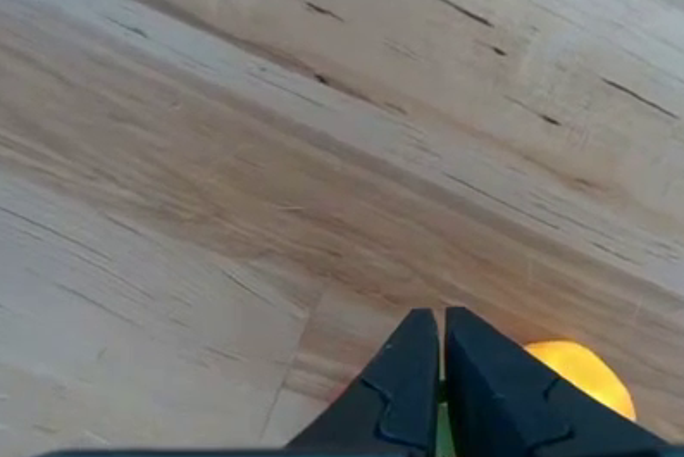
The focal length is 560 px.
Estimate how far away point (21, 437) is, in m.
0.132
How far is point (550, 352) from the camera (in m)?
0.132
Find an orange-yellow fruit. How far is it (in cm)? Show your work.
Location: (567, 357)
Endpoints: (543, 341), (632, 401)
Apparent size = sqrt((632 - 543)^2 + (401 - 341)^2) = 107 px
Actual size: about 2.7 cm
Depth = focal length * actual size / apparent size = 560 * 2.7 / 107 = 14.1 cm
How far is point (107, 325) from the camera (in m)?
0.128
